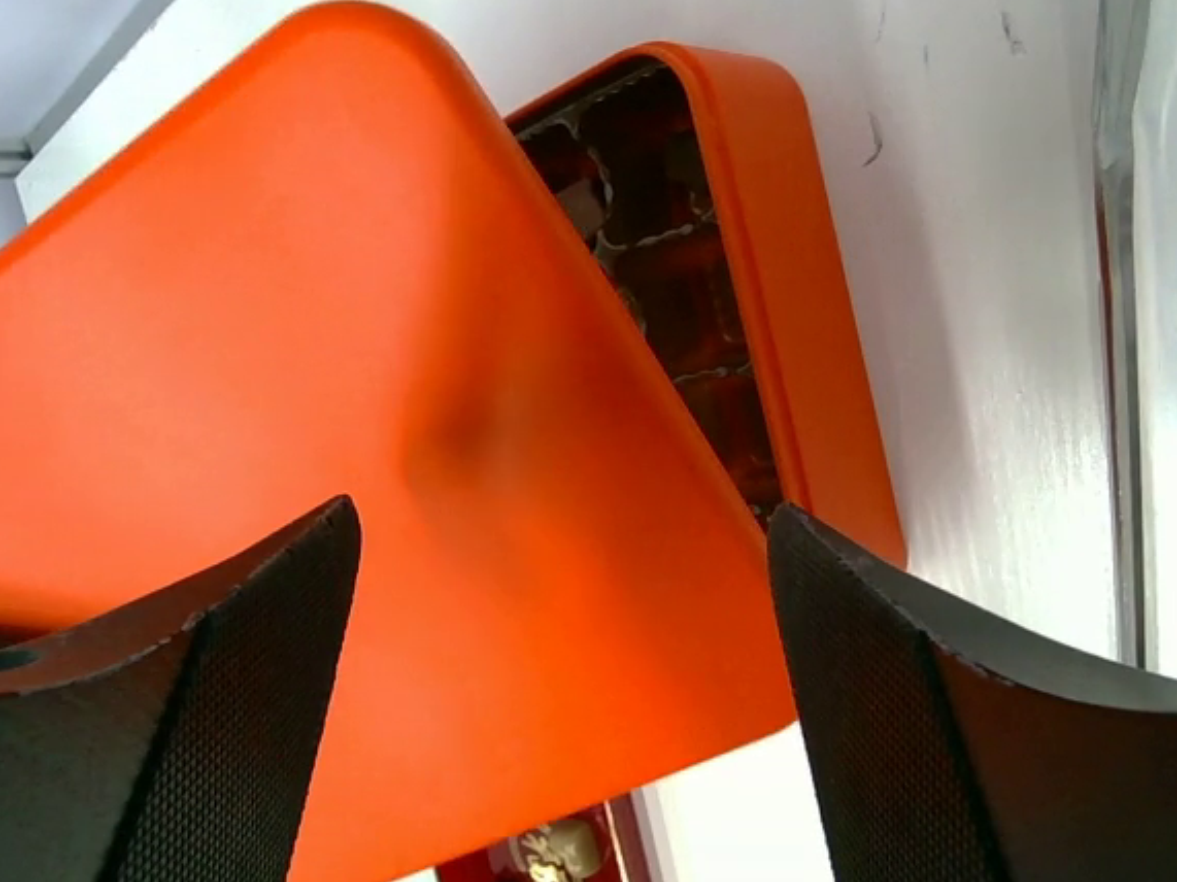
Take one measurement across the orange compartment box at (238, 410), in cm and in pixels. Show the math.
Physical size ≈ 17.4 cm
Opposite edges: (85, 182), (521, 830)
Size in pixels = √((521 − 85)² + (830 − 182)²) = 781 px
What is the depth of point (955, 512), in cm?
24.0
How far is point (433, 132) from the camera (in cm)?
13.1
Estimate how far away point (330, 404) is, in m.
0.156
